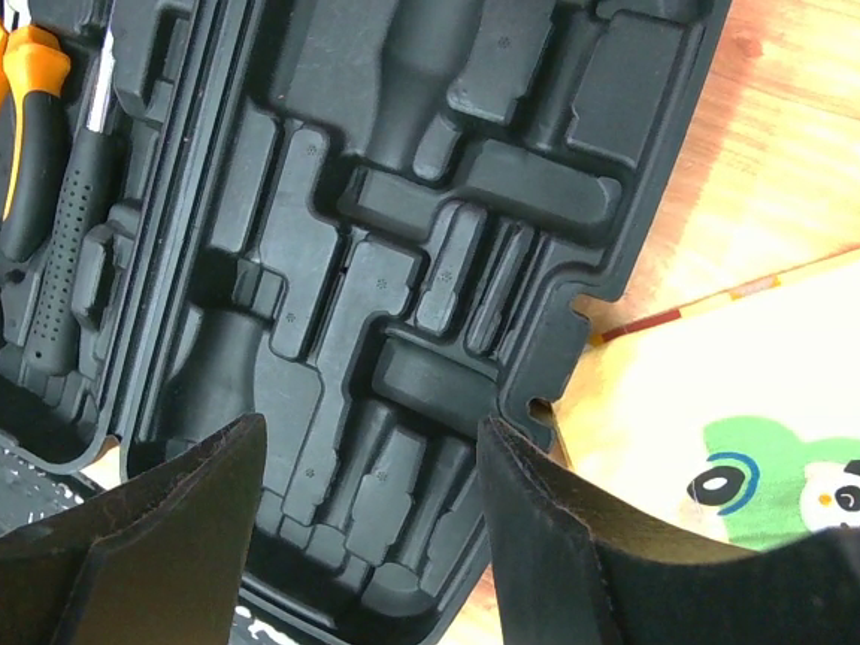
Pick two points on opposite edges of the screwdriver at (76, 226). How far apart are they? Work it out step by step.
True span ~ 13.6 cm
Opposite edges: (47, 373), (113, 45)
Span in pixels = sqrt((113 - 47)**2 + (373 - 45)**2) = 335 px
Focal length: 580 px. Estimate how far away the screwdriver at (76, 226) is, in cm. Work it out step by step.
Distance = focal length * true span / span in pixels = 580 * 13.6 / 335 = 23.5 cm
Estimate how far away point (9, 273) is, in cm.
26.2
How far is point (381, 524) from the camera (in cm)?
20.2
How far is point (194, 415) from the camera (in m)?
0.237
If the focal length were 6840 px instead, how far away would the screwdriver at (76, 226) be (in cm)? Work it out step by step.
Distance = focal length * true span / span in pixels = 6840 * 13.6 / 335 = 277.7 cm
